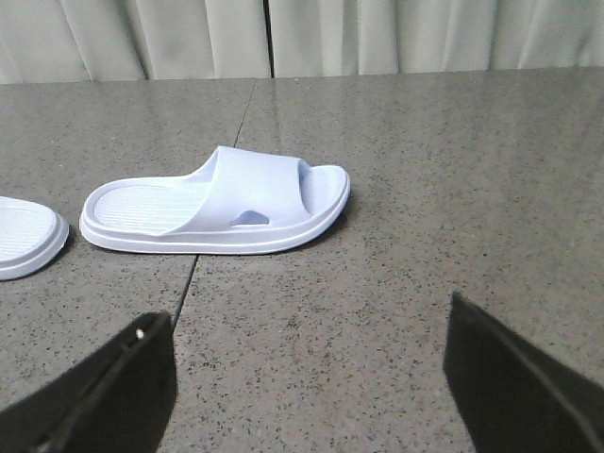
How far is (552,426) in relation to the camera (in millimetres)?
70

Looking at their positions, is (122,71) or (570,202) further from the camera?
(122,71)

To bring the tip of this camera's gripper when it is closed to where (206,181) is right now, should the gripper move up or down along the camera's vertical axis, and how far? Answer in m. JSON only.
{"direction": "up", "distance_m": 0.064}

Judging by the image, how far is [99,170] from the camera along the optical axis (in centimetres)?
51.7

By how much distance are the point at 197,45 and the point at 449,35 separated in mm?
374

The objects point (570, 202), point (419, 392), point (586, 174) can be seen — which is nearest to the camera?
point (419, 392)

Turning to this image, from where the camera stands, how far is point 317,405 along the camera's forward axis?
0.280 metres

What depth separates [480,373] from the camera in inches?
3.76

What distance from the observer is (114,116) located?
24.86 inches

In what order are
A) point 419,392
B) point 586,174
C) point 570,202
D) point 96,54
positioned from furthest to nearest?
point 96,54, point 586,174, point 570,202, point 419,392

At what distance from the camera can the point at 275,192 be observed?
391 mm

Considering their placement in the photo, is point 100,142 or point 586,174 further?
point 100,142

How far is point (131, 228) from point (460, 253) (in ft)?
0.893

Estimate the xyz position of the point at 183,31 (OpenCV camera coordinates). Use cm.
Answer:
(-17.3, -27.5, 69.9)

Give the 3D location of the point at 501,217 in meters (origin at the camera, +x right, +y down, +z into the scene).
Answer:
(0.180, 0.002, 0.416)

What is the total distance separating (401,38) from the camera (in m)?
0.692

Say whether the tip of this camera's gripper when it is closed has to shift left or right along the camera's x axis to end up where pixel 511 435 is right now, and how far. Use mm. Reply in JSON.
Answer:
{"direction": "right", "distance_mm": 35}

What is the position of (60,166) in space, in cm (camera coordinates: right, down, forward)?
(-26.9, -5.5, 52.8)

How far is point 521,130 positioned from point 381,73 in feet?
0.801

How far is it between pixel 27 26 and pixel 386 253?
64.9cm

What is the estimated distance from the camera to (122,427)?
0.288ft

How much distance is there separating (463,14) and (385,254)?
0.447 metres

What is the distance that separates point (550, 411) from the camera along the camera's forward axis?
0.232 ft

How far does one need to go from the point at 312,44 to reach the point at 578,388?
683mm

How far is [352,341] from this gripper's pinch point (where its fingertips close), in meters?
0.208

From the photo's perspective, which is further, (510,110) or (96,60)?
(96,60)

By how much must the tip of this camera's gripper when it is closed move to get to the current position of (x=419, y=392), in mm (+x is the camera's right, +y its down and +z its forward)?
(70, 75, 167)
